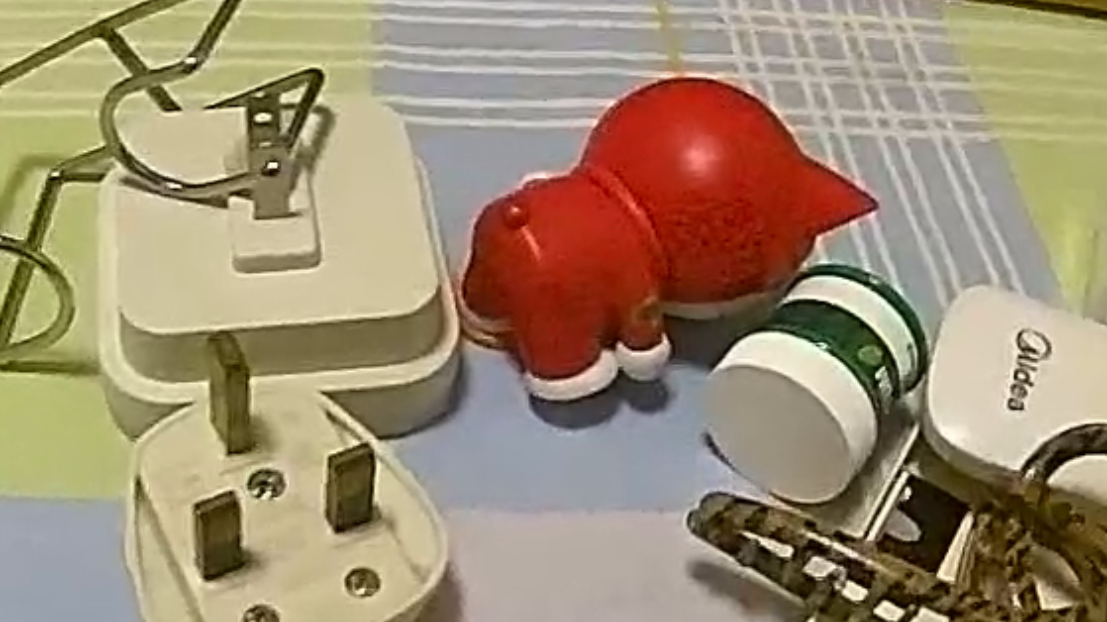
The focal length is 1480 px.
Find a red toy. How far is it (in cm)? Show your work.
Position in the image: (686, 201)
Opposite edges: (508, 349), (783, 126)
Size in the image = √((783 - 508)² + (349 - 126)²) = 354 px
Physical size ≈ 6.5 cm
Distance = focal length × physical size / size in the image = 1480 × 6.5 / 354 = 27.2 cm
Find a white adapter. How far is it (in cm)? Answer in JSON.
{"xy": [280, 551], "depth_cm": 22.8}
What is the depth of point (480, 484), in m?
0.26
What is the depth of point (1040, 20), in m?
0.36
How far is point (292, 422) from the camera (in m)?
0.24
